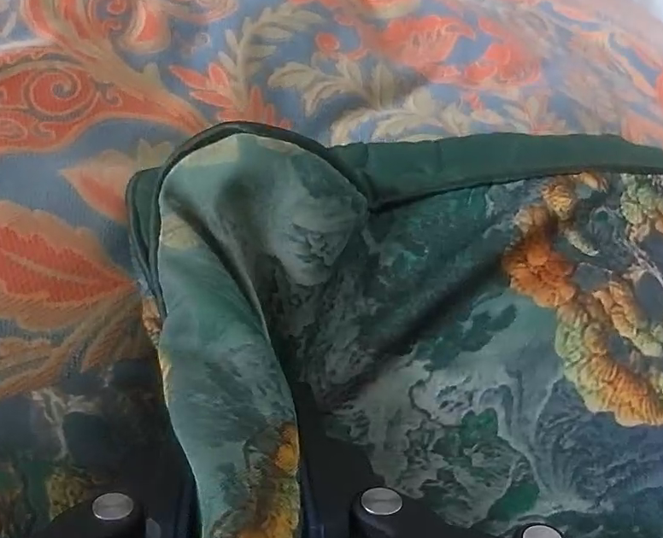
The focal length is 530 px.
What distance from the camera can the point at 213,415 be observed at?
3.29 inches

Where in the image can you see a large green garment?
(580,347)

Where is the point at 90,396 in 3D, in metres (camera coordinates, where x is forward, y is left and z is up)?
(0.099, 0.049, -0.027)

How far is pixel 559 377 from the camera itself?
123 millimetres

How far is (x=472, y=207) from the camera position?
0.140 m

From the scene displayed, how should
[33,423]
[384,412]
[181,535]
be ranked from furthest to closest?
[384,412] → [33,423] → [181,535]

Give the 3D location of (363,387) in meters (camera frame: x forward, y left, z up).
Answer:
(0.121, -0.008, -0.027)

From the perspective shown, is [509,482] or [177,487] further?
[509,482]

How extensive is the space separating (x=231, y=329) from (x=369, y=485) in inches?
1.51

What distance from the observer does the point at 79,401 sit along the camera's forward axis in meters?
0.097

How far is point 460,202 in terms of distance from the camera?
14.0cm

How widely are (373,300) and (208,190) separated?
0.047 m

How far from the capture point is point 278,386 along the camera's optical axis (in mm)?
93

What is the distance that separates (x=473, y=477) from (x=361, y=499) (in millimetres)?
48

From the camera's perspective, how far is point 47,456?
8.8 centimetres

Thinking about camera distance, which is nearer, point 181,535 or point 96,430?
point 181,535

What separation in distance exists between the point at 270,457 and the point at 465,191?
0.300 feet

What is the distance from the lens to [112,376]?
103 millimetres
